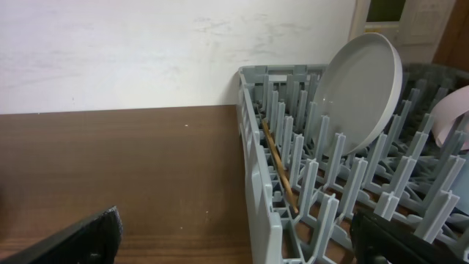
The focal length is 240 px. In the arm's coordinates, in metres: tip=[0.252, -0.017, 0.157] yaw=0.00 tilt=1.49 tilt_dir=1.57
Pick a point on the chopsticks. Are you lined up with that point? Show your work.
Chopsticks: at (278, 165)
Going straight down, the gripper lands: below the image
Error right in the image ≈ 0.066 m
Error up in the image ≈ 0.227 m
Image right, in the arm's axes = (cos(yaw), sin(yaw)) = (cos(0.00), sin(0.00)) = (1.000, 0.000)
Image up, in the arm's axes = (-sin(yaw), cos(yaw)) = (0.000, 1.000)
Move = error right × image right + error up × image up = 0.066 × (1.000, 0.000) + 0.227 × (0.000, 1.000) = (0.066, 0.227) m
Goal = tip + move = (0.252, -0.017) + (0.066, 0.227) = (0.318, 0.210) m
Length of the move = √(0.066² + 0.227²) = 0.236 m
Lined up (within 0.02 m)? 0.236 ≥ 0.02, so no
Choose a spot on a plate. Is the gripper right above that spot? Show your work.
Plate: at (359, 92)
Going straight down, the gripper lands: below the image
Error right in the image ≈ 0.186 m
Error up in the image ≈ 0.272 m
Image right, in the arm's axes = (cos(yaw), sin(yaw)) = (cos(0.00), sin(0.00)) = (1.000, 0.000)
Image up, in the arm's axes = (-sin(yaw), cos(yaw)) = (0.000, 1.000)
Move = error right × image right + error up × image up = 0.186 × (1.000, 0.000) + 0.272 × (0.000, 1.000) = (0.186, 0.272) m
Goal = tip + move = (0.252, -0.017) + (0.186, 0.272) = (0.438, 0.255) m
Length of the move = √(0.186² + 0.272²) = 0.330 m
Lined up (within 0.02 m)? 0.330 ≥ 0.02, so no
